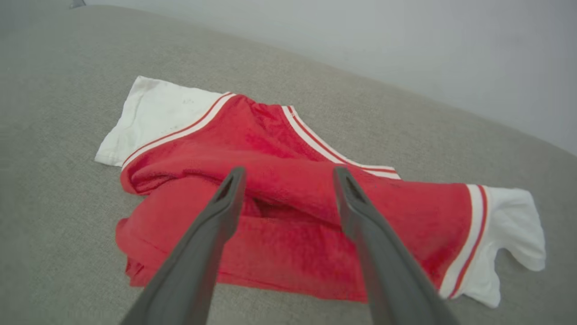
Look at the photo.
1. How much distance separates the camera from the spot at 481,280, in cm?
18.2 centimeters
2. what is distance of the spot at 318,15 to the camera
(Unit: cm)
45.7 centimeters
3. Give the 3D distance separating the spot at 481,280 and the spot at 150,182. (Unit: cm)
30.8 centimeters
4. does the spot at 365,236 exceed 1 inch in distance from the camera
Yep
